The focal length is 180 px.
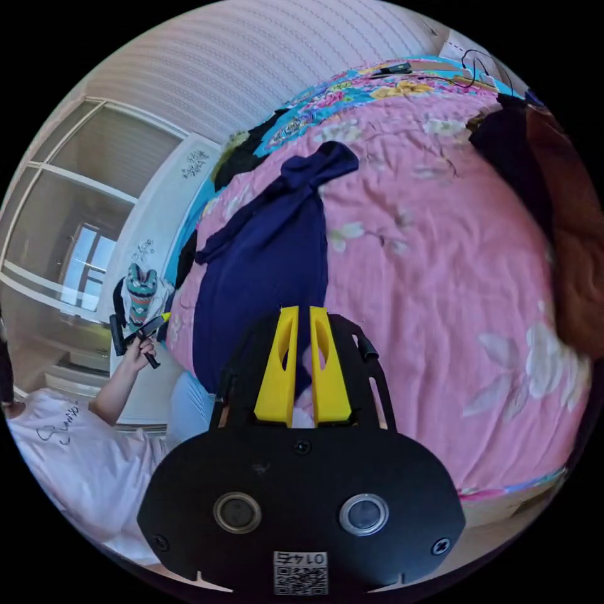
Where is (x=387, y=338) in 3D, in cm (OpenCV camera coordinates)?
(9.3, 3.4, 17.9)

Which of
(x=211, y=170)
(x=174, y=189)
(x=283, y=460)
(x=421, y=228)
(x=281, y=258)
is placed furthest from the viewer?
(x=211, y=170)

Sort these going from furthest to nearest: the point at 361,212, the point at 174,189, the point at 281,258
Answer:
the point at 174,189 > the point at 281,258 > the point at 361,212

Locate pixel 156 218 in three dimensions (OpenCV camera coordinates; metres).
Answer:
(-1.195, -0.729, 1.040)

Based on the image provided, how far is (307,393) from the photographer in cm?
22.3

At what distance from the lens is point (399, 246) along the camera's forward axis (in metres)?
0.188

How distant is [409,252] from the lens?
0.179 metres

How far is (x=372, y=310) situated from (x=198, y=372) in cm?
51.3

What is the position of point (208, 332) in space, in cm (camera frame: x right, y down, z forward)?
(-24.9, 6.6, 42.6)

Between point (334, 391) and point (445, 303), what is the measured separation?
0.160 m

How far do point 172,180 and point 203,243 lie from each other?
118.4 centimetres

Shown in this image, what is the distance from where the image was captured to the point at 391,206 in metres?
0.208

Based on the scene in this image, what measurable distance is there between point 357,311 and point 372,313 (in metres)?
0.020

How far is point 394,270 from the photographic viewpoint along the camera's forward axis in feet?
0.615

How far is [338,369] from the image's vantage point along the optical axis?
0.247ft

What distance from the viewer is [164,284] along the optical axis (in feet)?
2.795

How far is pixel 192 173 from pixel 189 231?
0.747m

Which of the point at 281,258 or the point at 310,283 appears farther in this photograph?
the point at 281,258

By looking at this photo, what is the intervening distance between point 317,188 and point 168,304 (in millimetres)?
962

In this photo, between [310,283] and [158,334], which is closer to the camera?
[310,283]

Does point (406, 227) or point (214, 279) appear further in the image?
point (214, 279)

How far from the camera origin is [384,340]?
0.181 metres

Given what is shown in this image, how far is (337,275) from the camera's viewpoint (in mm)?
230
